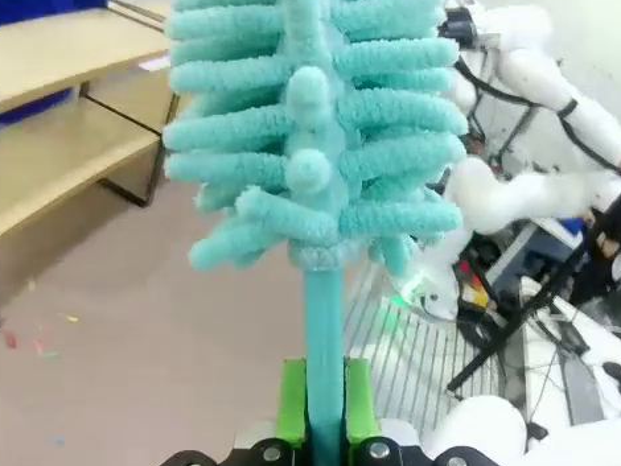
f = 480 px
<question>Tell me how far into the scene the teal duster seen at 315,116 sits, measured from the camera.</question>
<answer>97 millimetres.</answer>
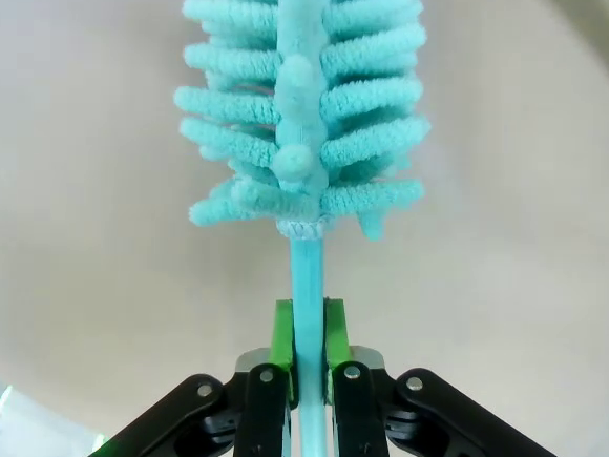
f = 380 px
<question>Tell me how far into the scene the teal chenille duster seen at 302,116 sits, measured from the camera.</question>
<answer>99 millimetres.</answer>
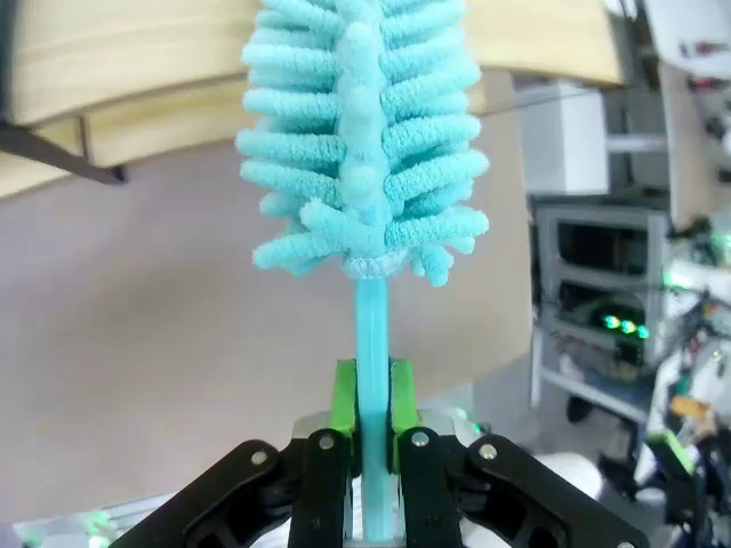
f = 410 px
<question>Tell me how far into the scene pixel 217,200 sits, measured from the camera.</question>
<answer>476 millimetres.</answer>
